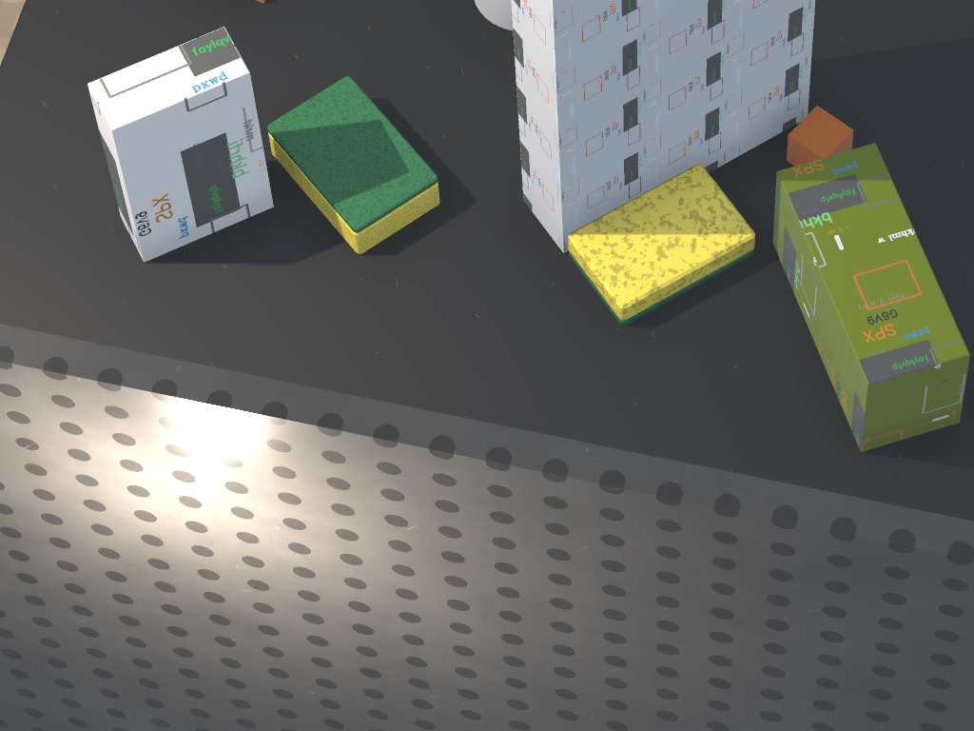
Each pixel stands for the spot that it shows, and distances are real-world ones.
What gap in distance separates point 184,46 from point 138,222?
0.135m

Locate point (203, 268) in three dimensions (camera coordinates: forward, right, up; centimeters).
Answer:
(235.7, -19.2, 6.5)

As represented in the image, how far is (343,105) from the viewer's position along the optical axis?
2.378m

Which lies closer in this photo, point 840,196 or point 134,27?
point 840,196

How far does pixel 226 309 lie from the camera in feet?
7.679

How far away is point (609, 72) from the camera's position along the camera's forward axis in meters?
2.201

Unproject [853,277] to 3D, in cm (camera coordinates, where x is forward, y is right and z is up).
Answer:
(222.7, 23.5, 5.6)

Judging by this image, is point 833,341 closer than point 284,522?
No

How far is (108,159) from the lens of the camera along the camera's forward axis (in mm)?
2303

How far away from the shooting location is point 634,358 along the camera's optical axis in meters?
2.308

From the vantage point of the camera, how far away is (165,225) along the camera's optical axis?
2336mm

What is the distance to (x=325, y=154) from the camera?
2.359 meters

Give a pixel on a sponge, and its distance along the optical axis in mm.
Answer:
(661, 244), 2323 mm

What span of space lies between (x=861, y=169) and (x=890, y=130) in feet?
0.428

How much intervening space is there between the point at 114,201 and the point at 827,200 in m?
0.494

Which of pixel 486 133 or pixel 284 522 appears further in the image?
pixel 486 133

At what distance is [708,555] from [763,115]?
74.3cm

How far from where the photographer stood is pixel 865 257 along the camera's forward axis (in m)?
2.234
